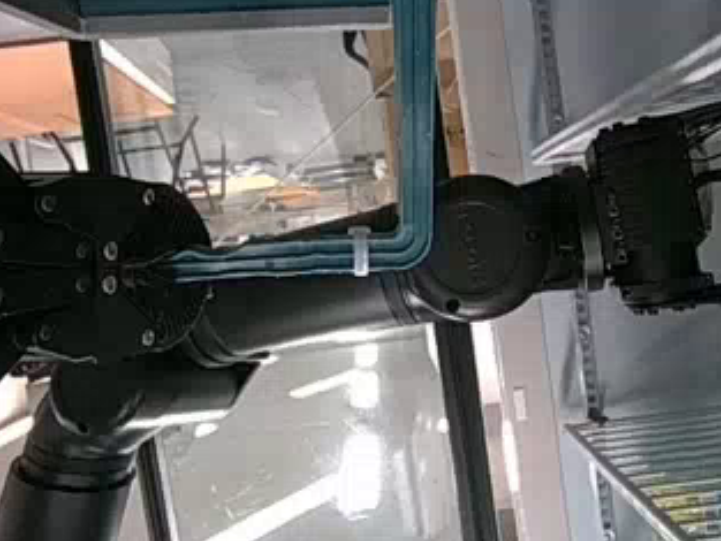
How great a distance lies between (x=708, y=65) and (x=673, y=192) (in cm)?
6.0

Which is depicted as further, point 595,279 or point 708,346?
point 708,346

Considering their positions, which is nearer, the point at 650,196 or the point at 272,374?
the point at 650,196

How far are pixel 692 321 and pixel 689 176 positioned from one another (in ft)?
1.196

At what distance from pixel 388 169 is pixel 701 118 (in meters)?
0.462

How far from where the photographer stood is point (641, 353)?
1.765 ft

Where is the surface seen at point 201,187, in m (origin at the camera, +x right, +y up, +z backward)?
(-0.226, 0.118, -0.712)

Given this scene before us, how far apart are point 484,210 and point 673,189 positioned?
9.6cm

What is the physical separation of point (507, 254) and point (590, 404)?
15.27 inches

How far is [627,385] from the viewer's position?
21.30 inches

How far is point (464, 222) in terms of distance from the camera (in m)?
0.241

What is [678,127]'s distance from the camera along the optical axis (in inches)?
9.67

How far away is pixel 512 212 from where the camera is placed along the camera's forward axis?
23.9cm

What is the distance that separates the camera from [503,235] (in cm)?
23.9

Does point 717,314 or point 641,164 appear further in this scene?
point 717,314

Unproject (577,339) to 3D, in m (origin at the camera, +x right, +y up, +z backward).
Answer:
(0.237, -0.076, -0.543)

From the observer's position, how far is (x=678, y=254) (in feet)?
0.812

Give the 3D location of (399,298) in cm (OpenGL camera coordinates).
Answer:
(2.0, -1.4, -25.6)

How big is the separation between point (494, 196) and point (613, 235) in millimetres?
66

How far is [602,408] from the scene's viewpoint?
54.5cm

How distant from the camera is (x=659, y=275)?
0.250 meters
